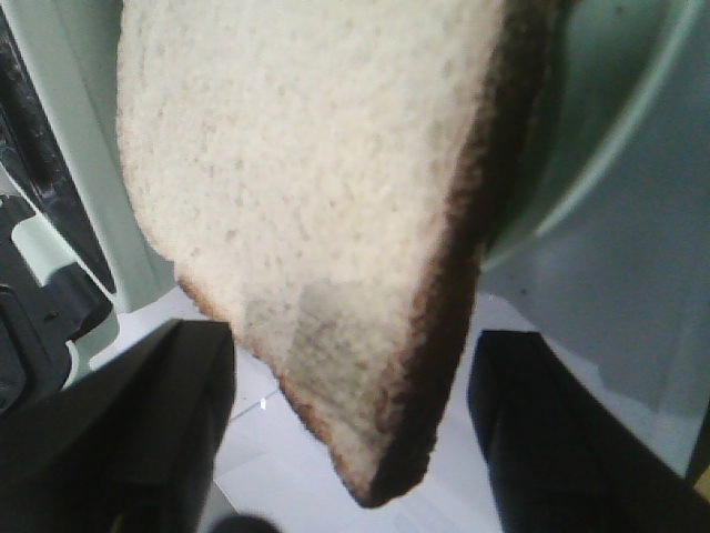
Q: Distance from camera: which is greater, pixel [158, 139] or pixel [367, 18]?
A: That's pixel [158, 139].
Q: How far from pixel [74, 264] is pixel [158, 139]?
A: Estimated: 15.3 centimetres.
Q: What is the depth value of pixel [465, 237]?
A: 8.9 centimetres, roughly.
